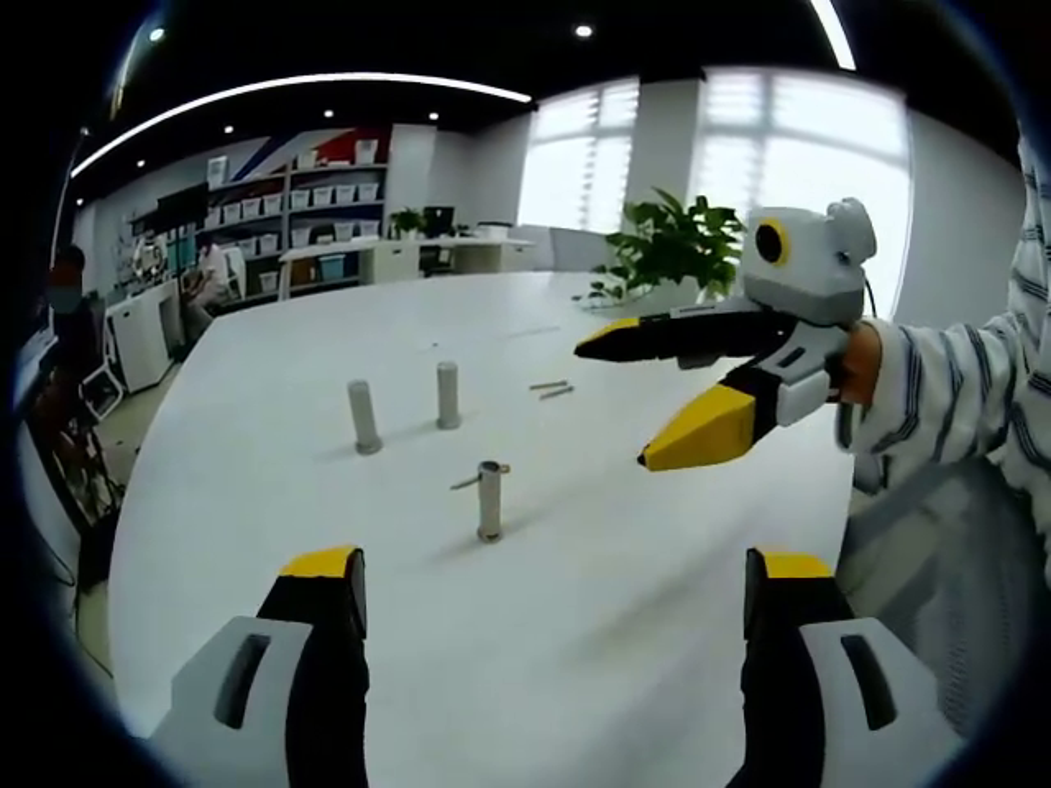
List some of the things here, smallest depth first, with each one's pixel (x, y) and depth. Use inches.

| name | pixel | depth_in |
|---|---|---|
| white desk | [547, 608] | 7.2 |
| grey metal cylinder | [490, 473] | 7.7 |
| grey metal cylinder | [368, 442] | 11.1 |
| grey metal cylinder | [447, 373] | 12.2 |
| green potted plant | [672, 251] | 31.6 |
| white desk | [383, 260] | 94.1 |
| white storage bin | [299, 199] | 123.7 |
| white storage bin | [365, 150] | 130.9 |
| white storage bin | [324, 194] | 130.9 |
| white storage bin | [344, 194] | 137.7 |
| white storage bin | [367, 192] | 145.7 |

